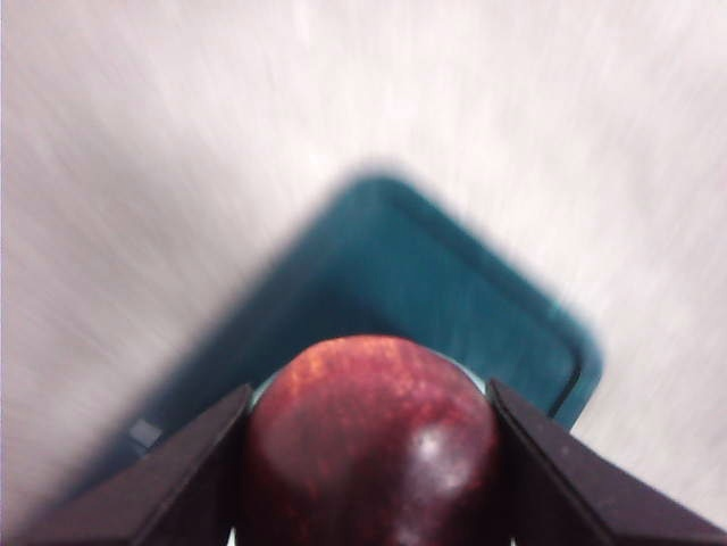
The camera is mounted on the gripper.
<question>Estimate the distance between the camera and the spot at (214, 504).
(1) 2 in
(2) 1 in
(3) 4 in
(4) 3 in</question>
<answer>3</answer>
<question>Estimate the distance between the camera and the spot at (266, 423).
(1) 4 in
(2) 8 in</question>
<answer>1</answer>
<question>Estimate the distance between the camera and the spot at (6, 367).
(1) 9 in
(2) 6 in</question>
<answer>1</answer>
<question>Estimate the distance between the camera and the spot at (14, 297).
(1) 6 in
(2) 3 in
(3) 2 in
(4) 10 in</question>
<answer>4</answer>
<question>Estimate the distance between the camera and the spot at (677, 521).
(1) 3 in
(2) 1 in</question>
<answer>1</answer>
